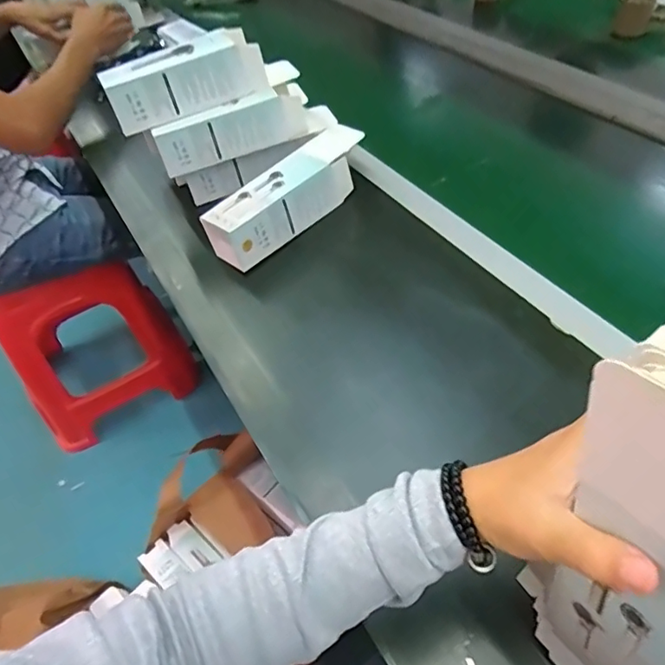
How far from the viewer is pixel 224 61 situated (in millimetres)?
669

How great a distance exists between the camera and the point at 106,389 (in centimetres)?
134.3

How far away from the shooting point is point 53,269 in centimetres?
108.1

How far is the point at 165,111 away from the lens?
2.109 feet

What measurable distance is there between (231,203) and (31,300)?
73.0 centimetres

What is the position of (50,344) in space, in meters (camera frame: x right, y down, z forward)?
(-0.821, 0.034, 1.583)

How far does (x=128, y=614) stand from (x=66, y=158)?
1.169 m

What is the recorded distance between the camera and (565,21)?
4.660ft

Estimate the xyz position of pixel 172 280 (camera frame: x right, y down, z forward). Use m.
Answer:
(-0.198, -0.064, 0.674)

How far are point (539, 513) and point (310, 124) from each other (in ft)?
1.963

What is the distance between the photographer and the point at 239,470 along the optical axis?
1187 mm

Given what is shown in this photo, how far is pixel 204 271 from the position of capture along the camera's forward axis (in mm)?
831

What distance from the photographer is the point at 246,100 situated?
0.695m

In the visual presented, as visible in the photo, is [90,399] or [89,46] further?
[90,399]

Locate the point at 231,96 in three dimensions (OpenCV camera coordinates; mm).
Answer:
(-126, -295, 680)

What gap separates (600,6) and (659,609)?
1609 mm

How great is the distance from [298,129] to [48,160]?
28.09 inches

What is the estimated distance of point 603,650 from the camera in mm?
283

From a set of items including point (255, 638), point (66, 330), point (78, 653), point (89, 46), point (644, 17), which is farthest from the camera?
point (66, 330)

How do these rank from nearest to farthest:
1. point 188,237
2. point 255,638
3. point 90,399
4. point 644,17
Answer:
point 255,638 < point 188,237 < point 644,17 < point 90,399

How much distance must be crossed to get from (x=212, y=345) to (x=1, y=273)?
2.254ft

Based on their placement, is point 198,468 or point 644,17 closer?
point 644,17

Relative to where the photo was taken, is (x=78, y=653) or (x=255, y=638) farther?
(x=255, y=638)
